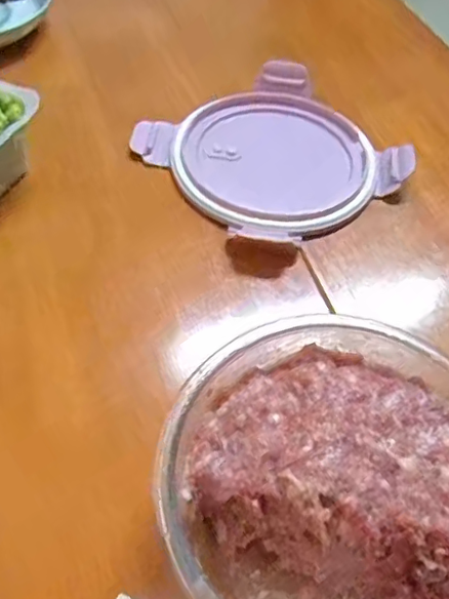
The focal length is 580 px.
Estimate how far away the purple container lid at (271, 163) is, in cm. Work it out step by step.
Opposite edges: (129, 141), (414, 168)
Actual span ≈ 22.6 cm
Span in the image = √((414 - 129)² + (168 - 141)²) = 286 px
Depth = focal length × actual span / span in the image = 580 × 22.6 / 286 = 45.8 cm
